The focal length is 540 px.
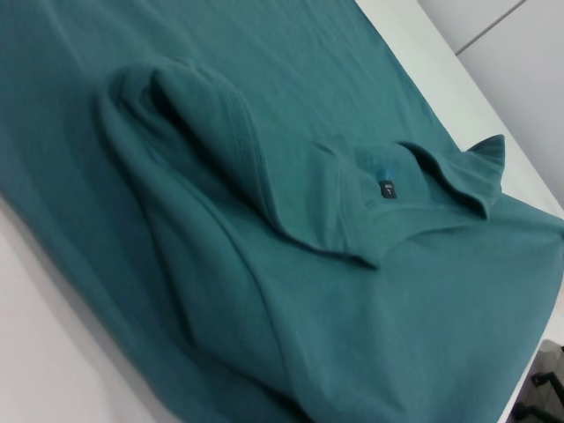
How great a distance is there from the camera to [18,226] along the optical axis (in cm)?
17.9

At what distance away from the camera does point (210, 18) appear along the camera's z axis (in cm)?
34.5

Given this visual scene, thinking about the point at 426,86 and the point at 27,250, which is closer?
the point at 27,250

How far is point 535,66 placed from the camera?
0.854 m

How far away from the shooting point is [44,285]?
17.3 cm

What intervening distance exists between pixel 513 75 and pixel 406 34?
0.257 m

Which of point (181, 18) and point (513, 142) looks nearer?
point (181, 18)

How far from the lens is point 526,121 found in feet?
2.864

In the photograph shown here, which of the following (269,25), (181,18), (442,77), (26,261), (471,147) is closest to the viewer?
(26,261)

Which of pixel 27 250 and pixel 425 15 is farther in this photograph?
pixel 425 15

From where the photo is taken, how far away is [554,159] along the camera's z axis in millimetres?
859

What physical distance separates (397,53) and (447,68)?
7.20 inches

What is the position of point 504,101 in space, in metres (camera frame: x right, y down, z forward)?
(0.373, -0.186, 0.885)

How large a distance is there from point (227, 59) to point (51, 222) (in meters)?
0.184

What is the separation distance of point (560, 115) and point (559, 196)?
0.413 feet

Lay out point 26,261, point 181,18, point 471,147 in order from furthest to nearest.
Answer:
point 471,147, point 181,18, point 26,261

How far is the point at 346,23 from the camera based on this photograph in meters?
0.544

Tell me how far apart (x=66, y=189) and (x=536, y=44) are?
849 mm

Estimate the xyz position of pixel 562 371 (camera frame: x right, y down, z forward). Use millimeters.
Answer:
(1377, 750, 2604)

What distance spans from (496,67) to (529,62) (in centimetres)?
4.9

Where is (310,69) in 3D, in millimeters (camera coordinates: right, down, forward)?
(27, -114, 417)

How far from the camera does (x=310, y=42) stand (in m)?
0.445

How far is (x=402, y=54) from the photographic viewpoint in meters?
0.649
